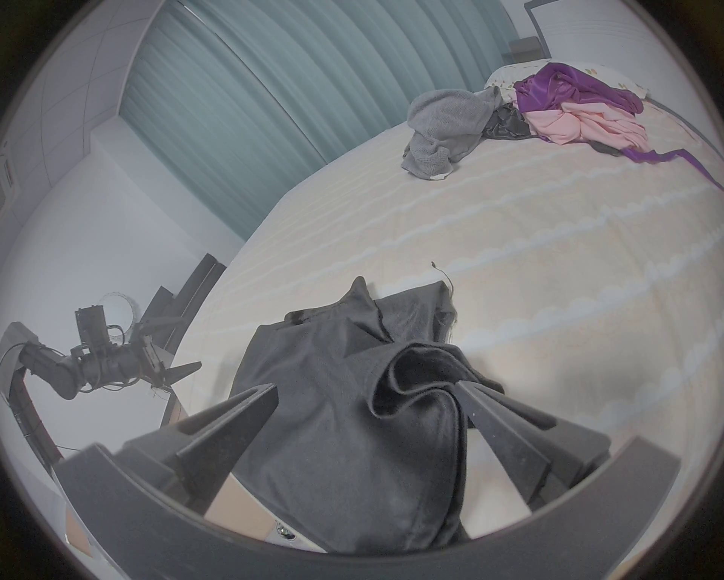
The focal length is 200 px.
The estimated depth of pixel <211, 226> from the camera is 1.985 m.
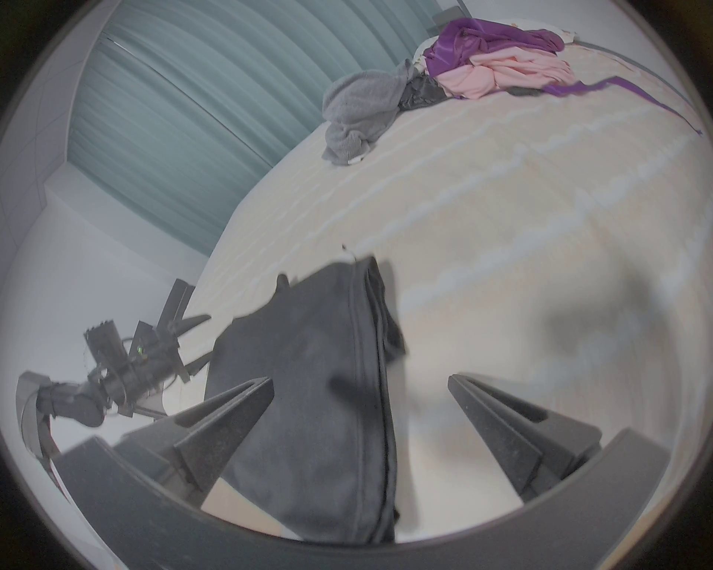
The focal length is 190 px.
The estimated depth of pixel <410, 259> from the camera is 0.145 m.
